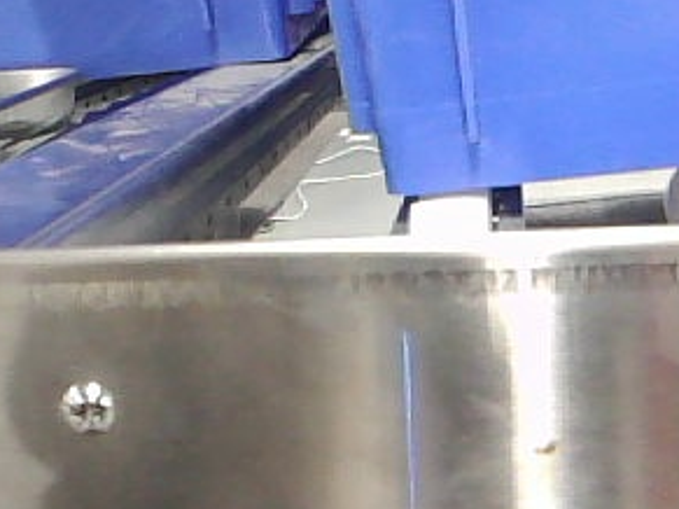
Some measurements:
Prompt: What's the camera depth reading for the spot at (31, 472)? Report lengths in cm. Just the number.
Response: 21

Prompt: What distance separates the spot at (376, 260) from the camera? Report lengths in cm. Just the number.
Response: 20

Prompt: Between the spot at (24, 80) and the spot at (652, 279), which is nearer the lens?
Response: spot at (652, 279)

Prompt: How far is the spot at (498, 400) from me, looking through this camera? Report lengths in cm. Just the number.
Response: 20

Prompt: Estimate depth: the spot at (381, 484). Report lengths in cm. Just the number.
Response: 21

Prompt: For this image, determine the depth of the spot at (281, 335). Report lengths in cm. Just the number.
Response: 20

